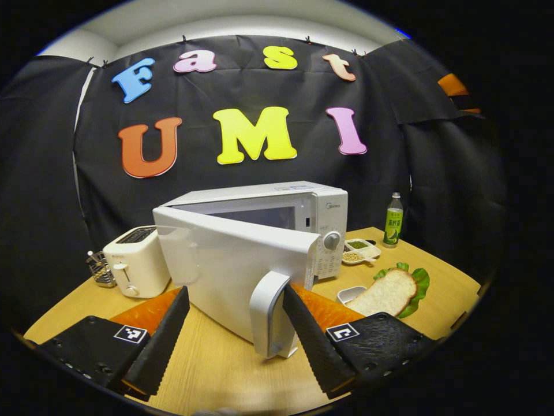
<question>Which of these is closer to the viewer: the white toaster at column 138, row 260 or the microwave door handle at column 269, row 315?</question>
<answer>the microwave door handle</answer>
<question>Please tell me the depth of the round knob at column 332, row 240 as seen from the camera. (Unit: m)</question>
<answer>0.409 meters</answer>
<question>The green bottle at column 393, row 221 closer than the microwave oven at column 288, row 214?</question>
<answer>no</answer>
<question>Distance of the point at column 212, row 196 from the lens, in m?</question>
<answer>0.404 meters</answer>
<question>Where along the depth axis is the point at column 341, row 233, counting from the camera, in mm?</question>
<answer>414 millimeters</answer>
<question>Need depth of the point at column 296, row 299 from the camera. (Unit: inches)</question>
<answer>4.6 inches</answer>
